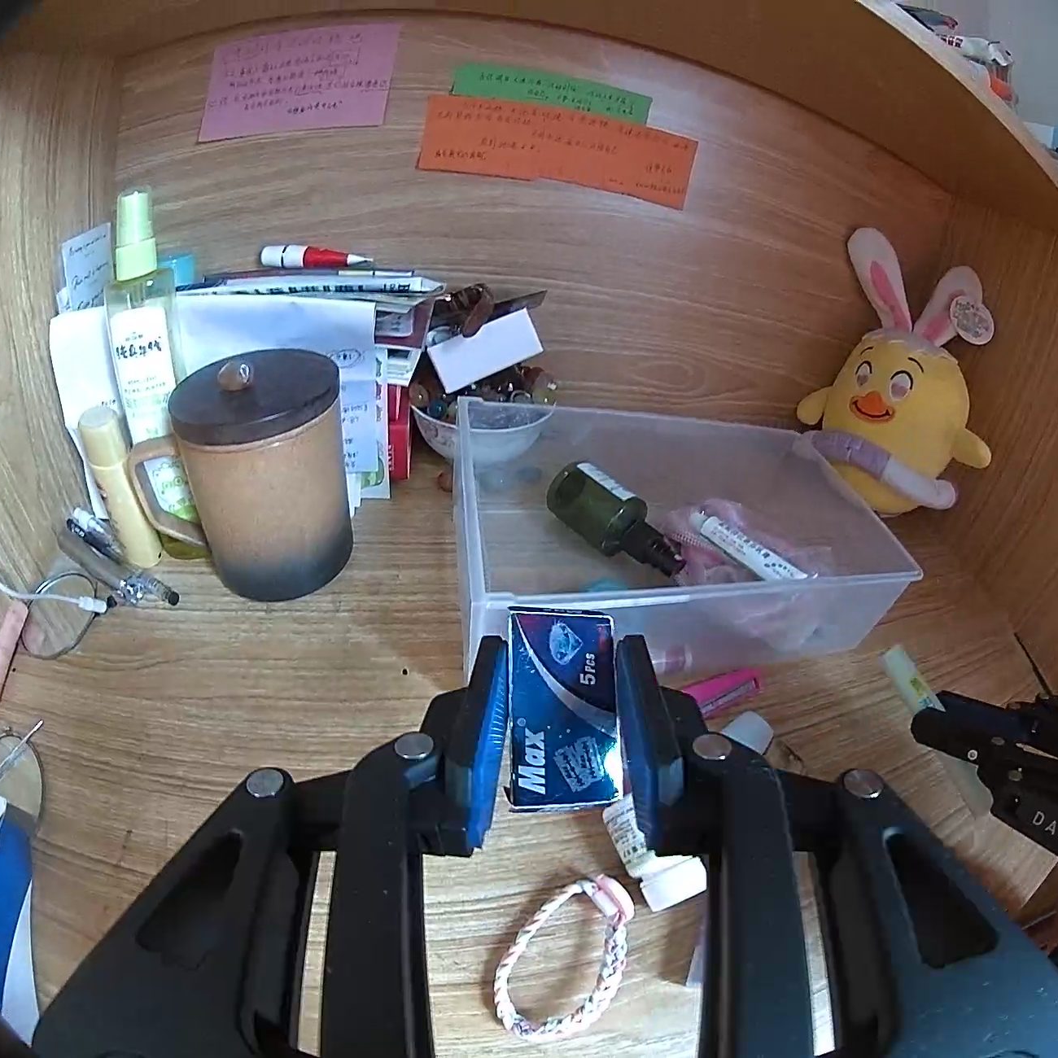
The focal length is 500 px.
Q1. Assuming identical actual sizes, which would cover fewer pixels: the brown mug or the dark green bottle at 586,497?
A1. the dark green bottle

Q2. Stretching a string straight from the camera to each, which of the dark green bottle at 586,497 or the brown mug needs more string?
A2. the dark green bottle

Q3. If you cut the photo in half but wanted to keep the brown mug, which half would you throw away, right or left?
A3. right

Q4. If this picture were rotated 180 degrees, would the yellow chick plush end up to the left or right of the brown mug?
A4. left

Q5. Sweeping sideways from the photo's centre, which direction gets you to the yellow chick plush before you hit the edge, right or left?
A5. right

